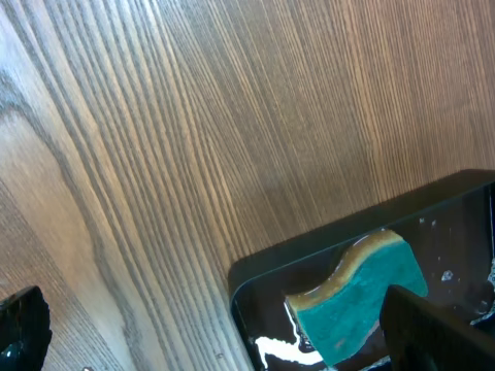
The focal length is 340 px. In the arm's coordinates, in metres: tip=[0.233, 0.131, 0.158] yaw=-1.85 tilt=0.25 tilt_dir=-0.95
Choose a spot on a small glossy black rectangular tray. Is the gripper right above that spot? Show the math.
Small glossy black rectangular tray: pixel (462, 232)
Where the gripper would land: (178, 173)
Error right in the picture ≈ 0.267 m
Error up in the picture ≈ -0.062 m
Picture right, in the arm's axes = (cos(yaw), sin(yaw)) = (cos(-1.85), sin(-1.85)) = (-0.276, -0.961)
Picture up, in the arm's axes = (-sin(yaw), cos(yaw)) = (0.961, -0.276)
Move = error right × picture right + error up × picture up = 0.267 × (-0.276, -0.961) + (-0.062) × (0.961, -0.276) = (-0.133, -0.239) m
Goal = tip + move = (0.233, 0.131) + (-0.133, -0.239) = (0.100, -0.108) m
Distance to move = √((-0.133)² + (-0.239)²) = 0.274 m
Lined up (within 0.02 m)? 0.274 ≥ 0.02, so no
